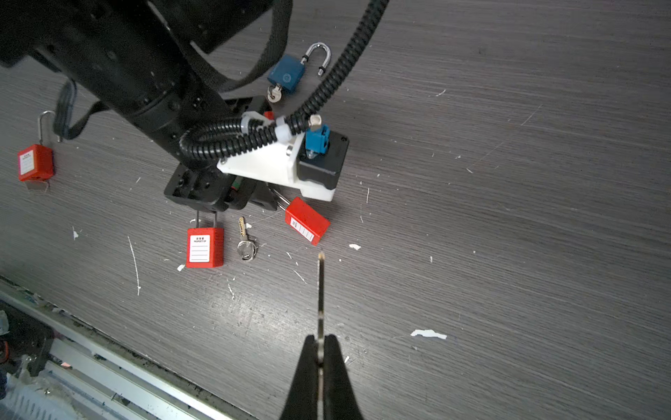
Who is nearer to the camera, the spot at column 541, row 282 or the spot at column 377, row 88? spot at column 541, row 282
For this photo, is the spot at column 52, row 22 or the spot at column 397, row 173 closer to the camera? spot at column 52, row 22
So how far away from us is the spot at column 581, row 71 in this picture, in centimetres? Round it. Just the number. 24
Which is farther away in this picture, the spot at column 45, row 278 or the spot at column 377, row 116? spot at column 45, row 278
